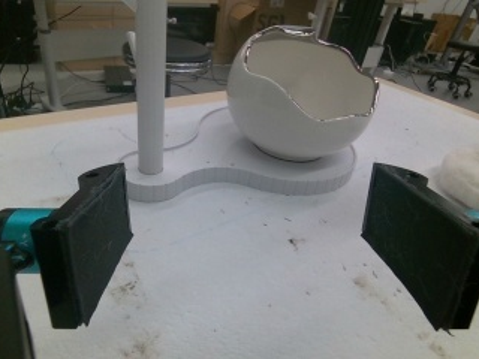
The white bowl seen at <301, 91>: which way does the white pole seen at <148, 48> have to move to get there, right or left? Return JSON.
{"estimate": "right"}

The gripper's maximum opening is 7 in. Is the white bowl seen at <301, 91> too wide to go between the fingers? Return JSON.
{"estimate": false}

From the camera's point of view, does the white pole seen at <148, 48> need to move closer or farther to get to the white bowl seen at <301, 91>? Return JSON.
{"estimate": "farther"}

